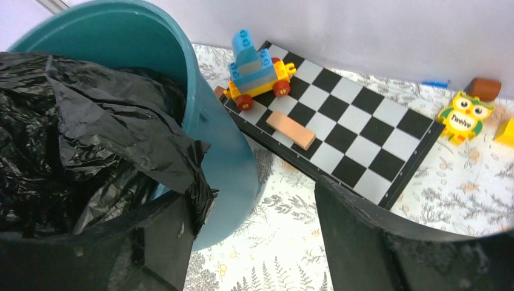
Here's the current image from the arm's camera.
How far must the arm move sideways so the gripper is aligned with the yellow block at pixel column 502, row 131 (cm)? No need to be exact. Estimate: 32 cm right.
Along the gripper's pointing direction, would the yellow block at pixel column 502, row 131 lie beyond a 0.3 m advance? no
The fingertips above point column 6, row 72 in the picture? No.
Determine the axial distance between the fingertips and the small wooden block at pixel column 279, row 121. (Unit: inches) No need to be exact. Roughly 8 in ahead of the tips.
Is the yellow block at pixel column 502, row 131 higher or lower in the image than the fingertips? In the image, the yellow block at pixel column 502, row 131 appears higher than the fingertips.
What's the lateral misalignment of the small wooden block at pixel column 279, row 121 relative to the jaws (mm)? I'd say 30 mm right.
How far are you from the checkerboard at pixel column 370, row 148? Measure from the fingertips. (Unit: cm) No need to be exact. Roughly 27 cm.
